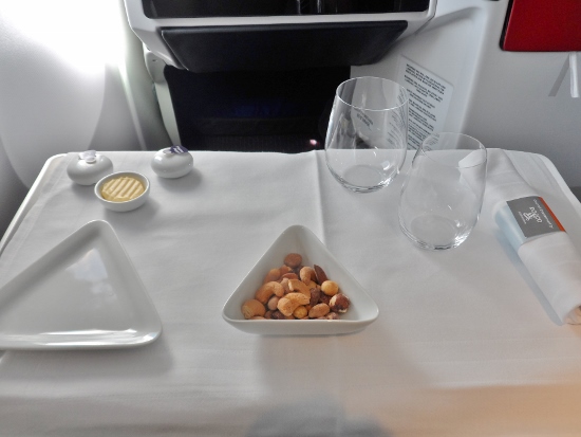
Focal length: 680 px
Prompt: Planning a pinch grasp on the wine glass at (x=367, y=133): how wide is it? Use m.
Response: 0.076 m wide.

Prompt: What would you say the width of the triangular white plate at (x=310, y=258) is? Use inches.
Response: I'd put it at 4.1 in.

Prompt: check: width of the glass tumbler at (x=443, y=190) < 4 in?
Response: yes

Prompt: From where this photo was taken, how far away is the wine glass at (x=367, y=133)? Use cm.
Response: About 62.9 cm.

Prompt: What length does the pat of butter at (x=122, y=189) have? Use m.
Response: around 0.039 m

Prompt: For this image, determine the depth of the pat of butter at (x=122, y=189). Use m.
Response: I'd say 0.630 m.

